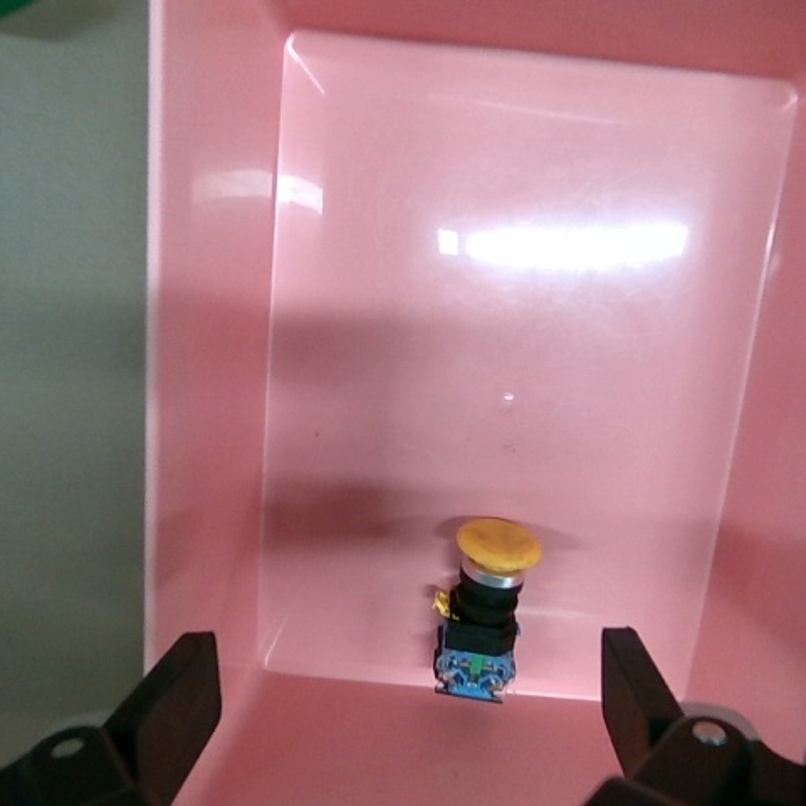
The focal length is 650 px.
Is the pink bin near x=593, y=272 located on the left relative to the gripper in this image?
no
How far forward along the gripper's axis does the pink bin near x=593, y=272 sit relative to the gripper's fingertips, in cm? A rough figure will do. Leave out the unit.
13
